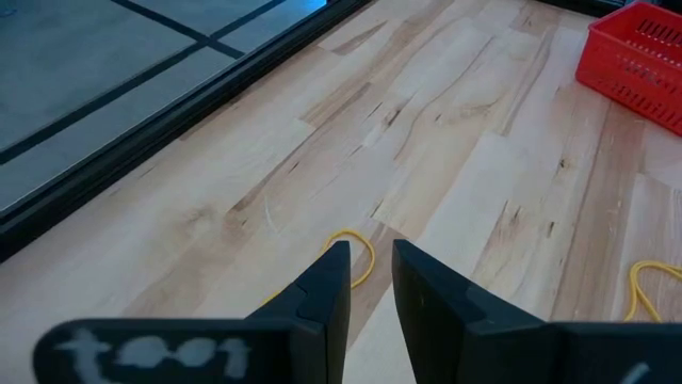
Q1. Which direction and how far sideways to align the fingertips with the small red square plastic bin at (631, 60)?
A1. right: 270 mm

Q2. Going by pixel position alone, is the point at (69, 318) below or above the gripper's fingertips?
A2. below

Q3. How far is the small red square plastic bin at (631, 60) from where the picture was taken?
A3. 333 mm

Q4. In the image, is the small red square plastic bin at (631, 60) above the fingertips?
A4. yes

